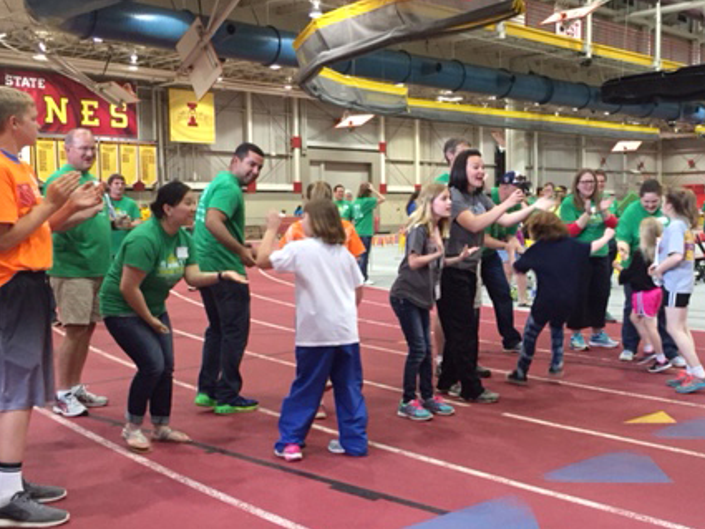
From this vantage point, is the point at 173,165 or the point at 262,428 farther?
the point at 173,165

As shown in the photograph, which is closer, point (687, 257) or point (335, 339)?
point (335, 339)

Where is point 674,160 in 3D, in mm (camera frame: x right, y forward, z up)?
(16756, 39836, 5453)

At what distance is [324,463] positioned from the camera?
4.45 m

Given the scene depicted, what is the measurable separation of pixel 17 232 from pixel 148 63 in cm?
2257

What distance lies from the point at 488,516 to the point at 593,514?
49 cm

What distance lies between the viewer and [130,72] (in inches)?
959

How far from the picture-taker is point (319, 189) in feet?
17.8

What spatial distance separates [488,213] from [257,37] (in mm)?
11494

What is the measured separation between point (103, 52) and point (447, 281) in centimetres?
2003

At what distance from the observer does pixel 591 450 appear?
456 cm

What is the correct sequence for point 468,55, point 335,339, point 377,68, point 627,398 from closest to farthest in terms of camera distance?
point 335,339 < point 627,398 < point 377,68 < point 468,55

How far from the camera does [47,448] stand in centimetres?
485

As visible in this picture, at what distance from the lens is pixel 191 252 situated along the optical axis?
16.3 feet

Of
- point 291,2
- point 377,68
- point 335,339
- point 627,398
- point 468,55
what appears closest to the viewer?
point 335,339

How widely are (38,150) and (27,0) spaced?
39.9 feet

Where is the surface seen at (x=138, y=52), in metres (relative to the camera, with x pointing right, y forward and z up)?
(-5.99, 22.66, 5.97)

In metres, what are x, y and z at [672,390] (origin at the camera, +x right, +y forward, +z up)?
(2.54, 6.05, -1.00)

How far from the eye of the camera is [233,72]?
84.2ft

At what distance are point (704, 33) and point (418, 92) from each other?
13.3 meters

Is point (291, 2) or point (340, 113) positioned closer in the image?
point (291, 2)

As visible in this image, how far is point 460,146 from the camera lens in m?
6.08

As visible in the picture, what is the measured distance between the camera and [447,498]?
3.83m
